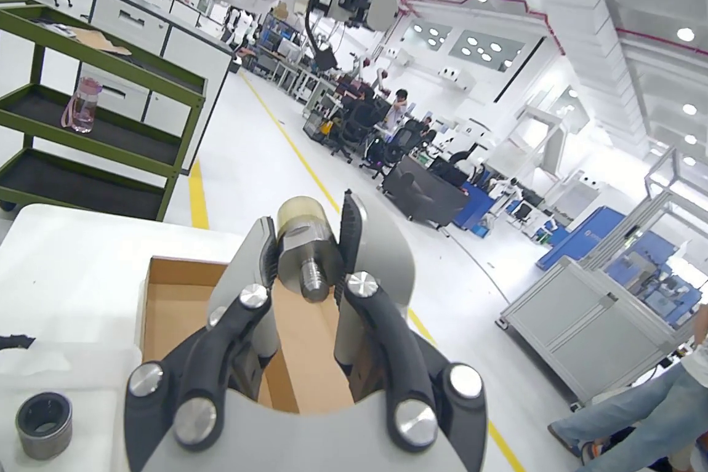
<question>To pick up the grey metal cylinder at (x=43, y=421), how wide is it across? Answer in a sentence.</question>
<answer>A grasp on the grey metal cylinder at (x=43, y=421) requires a jaw opening of about 5.1 centimetres.</answer>
